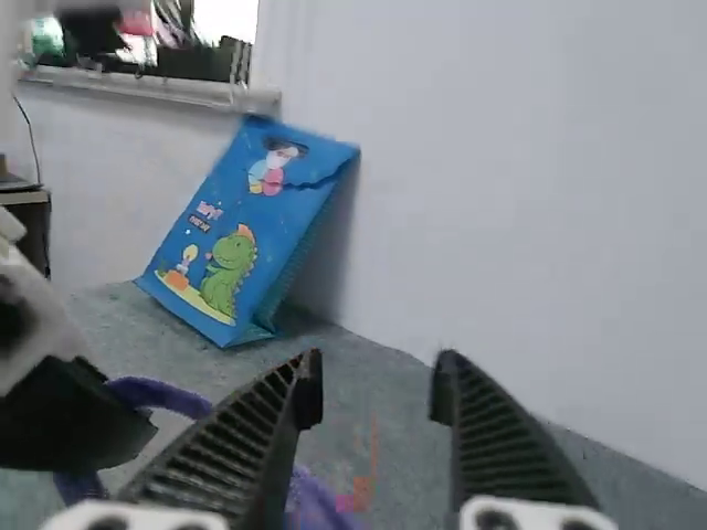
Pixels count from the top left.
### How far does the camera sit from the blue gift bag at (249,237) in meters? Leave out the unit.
0.592

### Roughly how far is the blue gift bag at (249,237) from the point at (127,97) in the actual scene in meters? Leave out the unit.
0.554

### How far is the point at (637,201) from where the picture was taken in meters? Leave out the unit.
0.416

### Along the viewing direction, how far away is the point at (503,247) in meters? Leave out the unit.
0.495

